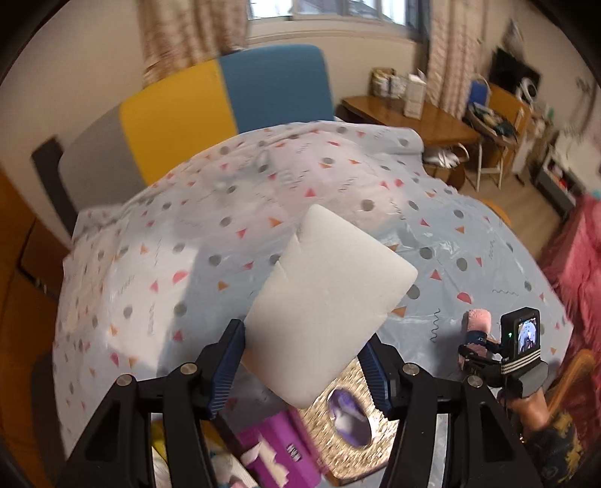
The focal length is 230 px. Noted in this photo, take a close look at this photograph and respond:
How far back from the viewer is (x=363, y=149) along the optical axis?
63.8cm

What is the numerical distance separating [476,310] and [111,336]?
80.3 centimetres

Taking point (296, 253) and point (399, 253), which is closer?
point (296, 253)

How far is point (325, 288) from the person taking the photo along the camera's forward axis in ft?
0.337

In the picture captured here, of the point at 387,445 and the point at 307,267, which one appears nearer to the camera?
the point at 307,267

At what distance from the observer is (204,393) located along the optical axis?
64 mm

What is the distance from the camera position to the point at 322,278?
10.3cm

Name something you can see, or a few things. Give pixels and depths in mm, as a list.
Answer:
- purple tissue box [278, 454]: 182 mm
- white foam sponge [327, 304]: 103 mm
- ornate silver tray [351, 417]: 227 mm
- pink dishcloth [479, 321]: 328 mm

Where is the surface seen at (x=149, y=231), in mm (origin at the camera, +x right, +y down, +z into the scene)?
(-406, -83, 530)

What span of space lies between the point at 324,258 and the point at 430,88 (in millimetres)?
1477

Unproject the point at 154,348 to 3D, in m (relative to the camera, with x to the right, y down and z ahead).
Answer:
(-0.295, 0.177, 0.383)

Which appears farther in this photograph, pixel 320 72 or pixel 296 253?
pixel 320 72

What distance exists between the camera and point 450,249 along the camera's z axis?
456 mm

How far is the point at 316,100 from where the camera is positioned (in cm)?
69.7

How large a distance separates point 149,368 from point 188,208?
44.3cm

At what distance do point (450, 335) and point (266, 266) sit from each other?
0.402 metres

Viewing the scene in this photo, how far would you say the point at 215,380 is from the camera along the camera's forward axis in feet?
0.228

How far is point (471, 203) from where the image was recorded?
533mm
